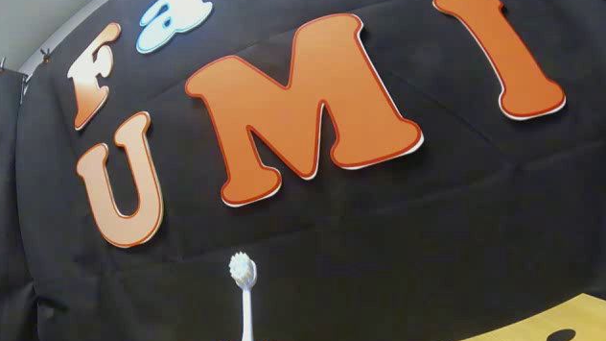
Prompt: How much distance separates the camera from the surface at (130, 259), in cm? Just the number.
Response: 61.7

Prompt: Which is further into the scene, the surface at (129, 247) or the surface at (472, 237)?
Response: surface at (129, 247)

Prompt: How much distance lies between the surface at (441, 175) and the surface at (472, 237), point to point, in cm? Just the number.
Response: 12.8

